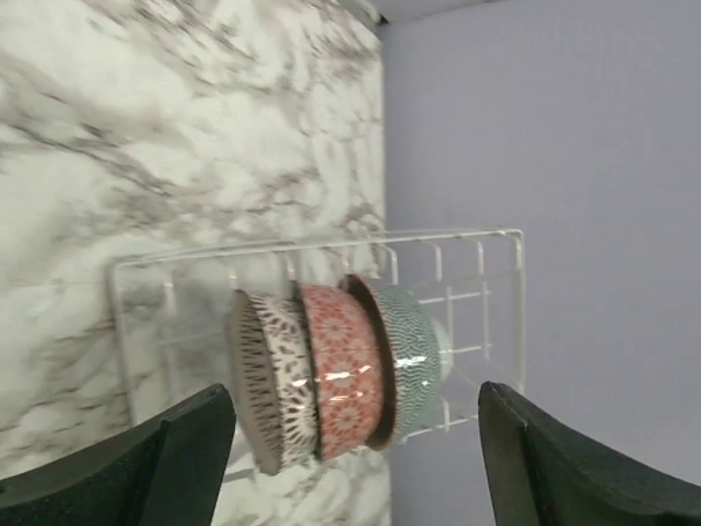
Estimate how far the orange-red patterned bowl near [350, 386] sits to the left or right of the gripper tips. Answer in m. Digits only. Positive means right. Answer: -0.008
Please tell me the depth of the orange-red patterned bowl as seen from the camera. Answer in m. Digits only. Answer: 0.289
